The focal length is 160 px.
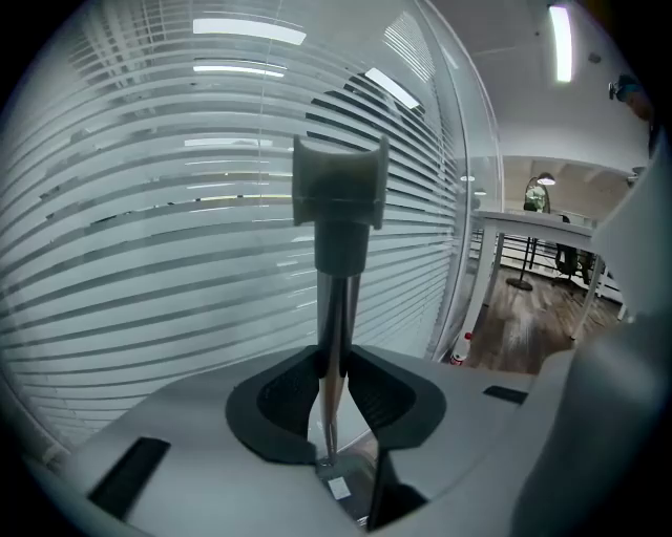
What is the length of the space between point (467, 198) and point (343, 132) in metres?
0.429

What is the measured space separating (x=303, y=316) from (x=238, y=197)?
121 millimetres

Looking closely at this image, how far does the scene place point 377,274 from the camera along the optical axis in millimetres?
207

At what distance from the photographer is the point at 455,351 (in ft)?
1.972

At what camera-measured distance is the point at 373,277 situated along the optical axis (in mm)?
204

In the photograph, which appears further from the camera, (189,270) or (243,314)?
(243,314)

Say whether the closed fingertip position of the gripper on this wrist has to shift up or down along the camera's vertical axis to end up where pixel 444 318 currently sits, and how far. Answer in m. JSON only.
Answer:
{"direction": "down", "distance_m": 0.112}

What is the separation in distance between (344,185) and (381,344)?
0.274 m

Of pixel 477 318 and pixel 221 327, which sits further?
pixel 477 318

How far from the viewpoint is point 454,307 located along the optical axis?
1.450ft

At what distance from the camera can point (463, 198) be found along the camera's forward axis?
1.150 feet

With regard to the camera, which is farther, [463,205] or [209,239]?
[463,205]

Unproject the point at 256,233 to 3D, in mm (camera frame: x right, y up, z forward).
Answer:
(-61, 28, 114)

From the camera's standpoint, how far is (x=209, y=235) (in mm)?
94

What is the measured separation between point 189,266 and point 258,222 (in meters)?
0.061

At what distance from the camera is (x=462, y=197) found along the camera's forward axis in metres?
0.349

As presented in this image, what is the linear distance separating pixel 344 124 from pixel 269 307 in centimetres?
19.8

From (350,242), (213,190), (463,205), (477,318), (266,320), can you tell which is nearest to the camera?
(350,242)

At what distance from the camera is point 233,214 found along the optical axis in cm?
10.1

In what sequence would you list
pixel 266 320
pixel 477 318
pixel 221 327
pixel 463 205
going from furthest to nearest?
pixel 477 318
pixel 463 205
pixel 266 320
pixel 221 327

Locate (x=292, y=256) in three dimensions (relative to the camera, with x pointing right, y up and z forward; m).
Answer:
(-0.037, 0.011, 0.135)

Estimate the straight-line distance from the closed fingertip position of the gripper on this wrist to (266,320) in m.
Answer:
0.074

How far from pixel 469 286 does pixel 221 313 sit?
32.99 inches

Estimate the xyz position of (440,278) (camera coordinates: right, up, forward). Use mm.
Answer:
(271, -24, 365)

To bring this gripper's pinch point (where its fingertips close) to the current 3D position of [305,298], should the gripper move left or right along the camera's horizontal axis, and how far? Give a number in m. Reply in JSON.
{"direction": "left", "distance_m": 0.037}

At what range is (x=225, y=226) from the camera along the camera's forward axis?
9.9 centimetres

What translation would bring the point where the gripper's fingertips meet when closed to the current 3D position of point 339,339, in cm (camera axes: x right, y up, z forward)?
(-0.6, 1.5, -2.8)
